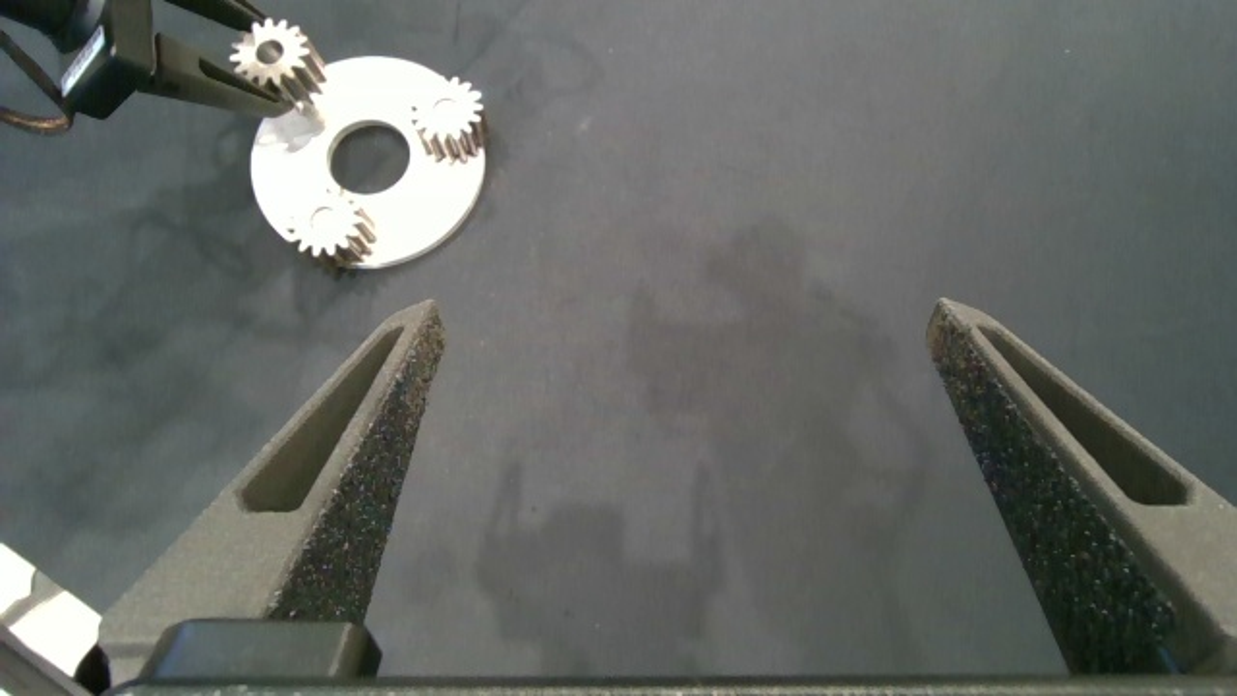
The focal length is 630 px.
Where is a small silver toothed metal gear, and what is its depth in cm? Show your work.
Pixel: (333, 234)
Opposite edges: (312, 256), (360, 208)
Size in pixels = sqrt((360 - 312)^2 + (256 - 208)^2) = 68 px
Real size: about 3.9 cm
Depth = focal length * real size / size in pixels = 630 * 3.9 / 68 = 36.1 cm
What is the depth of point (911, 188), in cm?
40.1
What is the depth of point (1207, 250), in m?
0.405
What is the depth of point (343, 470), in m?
0.083
